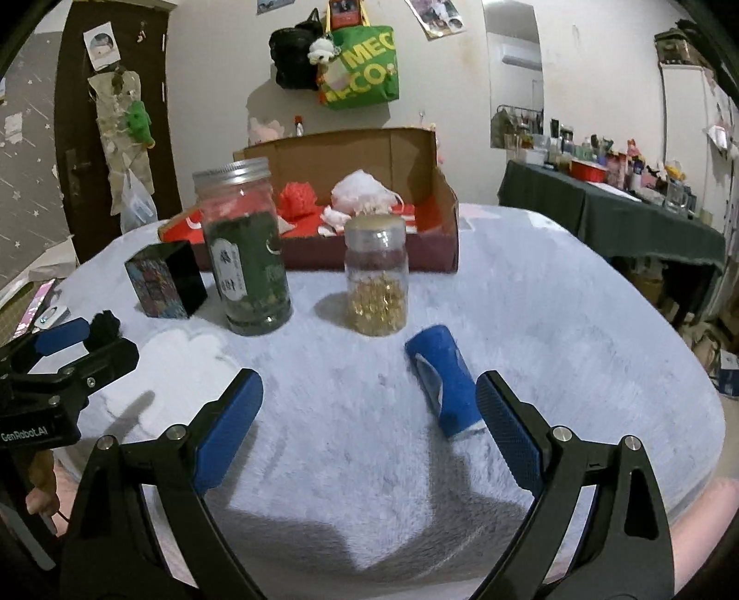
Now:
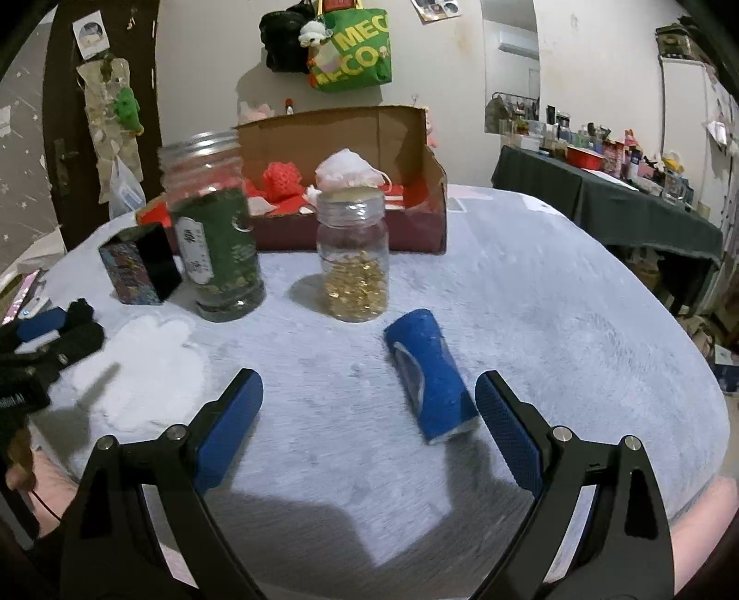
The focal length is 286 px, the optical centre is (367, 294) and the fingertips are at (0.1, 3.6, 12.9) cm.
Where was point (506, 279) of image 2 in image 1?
[513, 296]
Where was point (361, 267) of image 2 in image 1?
[383, 287]
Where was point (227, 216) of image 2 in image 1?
[260, 239]
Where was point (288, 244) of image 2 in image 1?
[311, 264]
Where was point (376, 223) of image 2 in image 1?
[397, 248]
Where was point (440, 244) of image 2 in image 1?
[452, 264]
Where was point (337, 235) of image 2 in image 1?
[363, 258]
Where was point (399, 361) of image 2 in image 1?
[420, 370]
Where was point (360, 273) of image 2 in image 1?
[382, 292]
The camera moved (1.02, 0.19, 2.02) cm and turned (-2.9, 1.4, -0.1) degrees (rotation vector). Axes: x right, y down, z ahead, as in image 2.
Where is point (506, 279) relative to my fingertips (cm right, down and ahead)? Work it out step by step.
Same point in image 1: (513, 296)
Lens distortion: small
Without the rotation = (513, 296) rotated by (2.9, -1.4, 0.1) degrees = (504, 282)
Parallax in y = 282 - 279 = 3 px, too small to triangulate
Depth ≈ 21.5 cm
Right of the camera ≈ 11.5 cm
Down from the camera ≈ -1.2 cm
Offset = (right, down, depth) - fingertips = (11.5, -1.2, 21.5) - (0.1, 3.6, 12.9) = (11.4, -4.8, 8.6) cm
If I closed now, would that point be between the fingertips? no
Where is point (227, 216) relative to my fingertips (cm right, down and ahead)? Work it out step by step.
Same point in image 1: (260, 239)
Lens distortion: too large to triangulate
Depth ≈ 15.6 cm
Right of the camera ≈ -8.6 cm
Down from the camera ≈ -4.8 cm
Offset = (right, down, depth) - fingertips = (-8.6, -4.8, 15.6) - (0.1, 3.6, 12.9) = (-8.7, -8.4, 2.7) cm
If I closed now, would that point be between the fingertips? no
